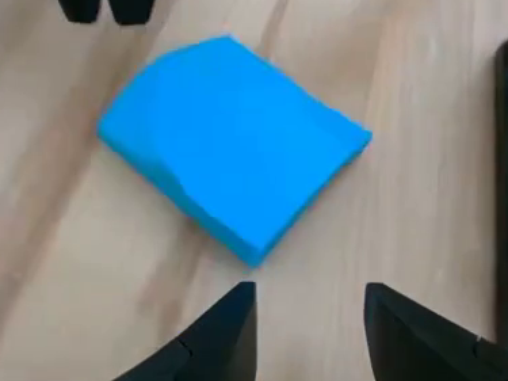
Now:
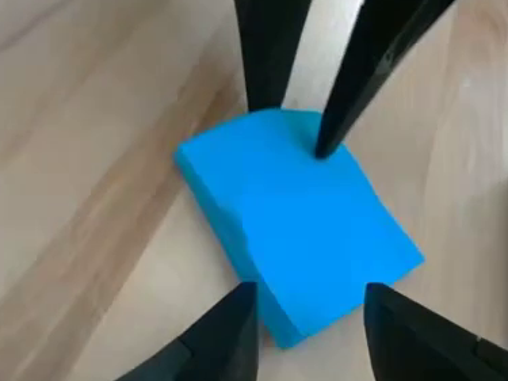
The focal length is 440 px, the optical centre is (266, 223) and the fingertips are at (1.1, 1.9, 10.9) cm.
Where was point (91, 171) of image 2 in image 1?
[5, 162]
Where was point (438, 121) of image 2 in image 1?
[385, 21]
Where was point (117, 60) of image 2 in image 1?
[14, 62]
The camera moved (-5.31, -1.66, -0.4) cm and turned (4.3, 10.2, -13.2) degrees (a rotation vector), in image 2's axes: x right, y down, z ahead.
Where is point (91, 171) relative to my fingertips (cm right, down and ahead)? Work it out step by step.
Match in image 1: (5, 162)
Lens distortion: small
Without the rotation = (5, 162) rotated by (-4.3, -10.2, 13.2) degrees = (-89, 115)
Parallax in x = -89 - 91 = -180 px
Pixels from centre = -89 - 266 = -355 px
Depth = (focal length · move right - pixels from centre · move ahead) / parallax = (440 · (-5.31) - (-355) · (-0.4)) / (-180) = (-2336.4 - 142) / (-180) = -2478.4 / (-180) = 13.8 cm
Right of the camera = (x - centre x) · depth / focal length = (91 - 266) · 13.8 / 440 = -5.5 cm
Down from the camera = (y - centre y) · depth / focal length = (171 - 223) · 13.8 / 440 = -1.6 cm
Offset = (right, down, depth) - fingertips = (-5.5, -1.6, 13.8) - (1.1, 1.9, 10.9) = (-6.6, -3.5, 2.9) cm
Between the fingers? no
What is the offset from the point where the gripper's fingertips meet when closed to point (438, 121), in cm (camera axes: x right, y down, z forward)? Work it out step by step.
Match in image 1: (385, 21)
Lens distortion: small
Without the rotation = (385, 21) rotated by (-4.3, -10.2, 13.2) degrees = (338, 88)
Parallax in x = 338 - 438 = -100 px
Pixels from centre = 338 - 266 = 72 px
Depth = (focal length · move right - pixels from centre · move ahead) / parallax = (440 · (-5.31) - 72 · (-0.4)) / (-100) = (-2336.4 - (-28.8)) / (-100) = -2307.6 / (-100) = 23.1 cm
Right of the camera = (x - centre x) · depth / focal length = (438 - 266) · 23.1 / 440 = 9.0 cm
Down from the camera = (y - centre y) · depth / focal length = (121 - 223) · 23.1 / 440 = -5.4 cm
Offset = (right, down, depth) - fingertips = (9.0, -5.4, 23.1) - (1.1, 1.9, 10.9) = (7.9, -7.3, 12.2) cm
Between the fingers? no
